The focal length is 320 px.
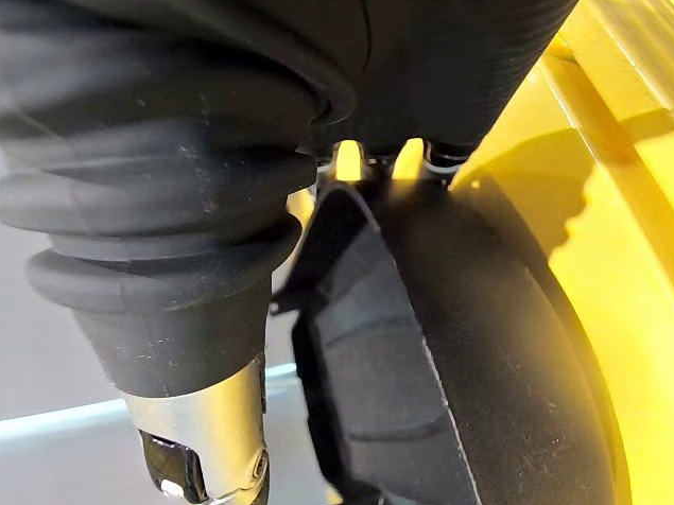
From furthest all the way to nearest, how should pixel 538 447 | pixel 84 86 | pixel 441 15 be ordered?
1. pixel 538 447
2. pixel 441 15
3. pixel 84 86

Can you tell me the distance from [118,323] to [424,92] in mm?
82

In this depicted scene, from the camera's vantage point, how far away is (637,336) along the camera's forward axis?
13.3cm

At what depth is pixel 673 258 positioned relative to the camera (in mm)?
125

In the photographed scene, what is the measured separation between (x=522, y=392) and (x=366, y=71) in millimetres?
110

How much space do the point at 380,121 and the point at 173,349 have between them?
7.4 cm

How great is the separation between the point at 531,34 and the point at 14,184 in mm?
95

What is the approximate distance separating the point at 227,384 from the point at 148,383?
0.017 metres

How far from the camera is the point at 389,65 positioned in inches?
2.67

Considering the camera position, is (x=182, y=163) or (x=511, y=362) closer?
(x=182, y=163)

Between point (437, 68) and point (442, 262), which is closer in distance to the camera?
point (437, 68)

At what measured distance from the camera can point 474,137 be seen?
3.84 inches

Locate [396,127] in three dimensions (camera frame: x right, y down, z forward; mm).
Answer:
(16, -34, 90)

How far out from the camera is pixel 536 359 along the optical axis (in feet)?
0.396

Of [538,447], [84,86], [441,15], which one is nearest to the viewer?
[84,86]

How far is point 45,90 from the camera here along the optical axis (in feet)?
0.122

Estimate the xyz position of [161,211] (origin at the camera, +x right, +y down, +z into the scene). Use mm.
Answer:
(-28, -6, 50)

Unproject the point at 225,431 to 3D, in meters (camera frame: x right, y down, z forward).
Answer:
(-0.029, 0.046, 0.080)

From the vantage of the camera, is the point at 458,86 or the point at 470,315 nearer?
the point at 458,86

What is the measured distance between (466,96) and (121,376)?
0.101 m

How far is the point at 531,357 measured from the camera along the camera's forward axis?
0.120 m

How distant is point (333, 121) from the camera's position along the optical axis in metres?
0.072

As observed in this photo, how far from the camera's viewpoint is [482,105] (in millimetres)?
84
